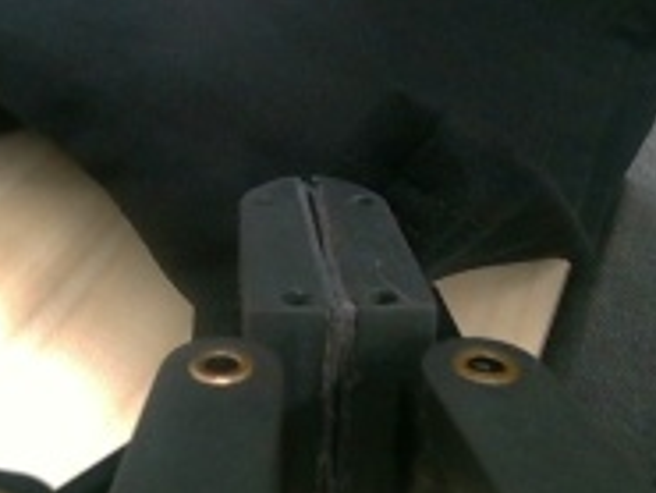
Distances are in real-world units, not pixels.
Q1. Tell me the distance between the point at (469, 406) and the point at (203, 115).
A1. 101 millimeters

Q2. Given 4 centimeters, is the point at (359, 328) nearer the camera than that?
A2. no

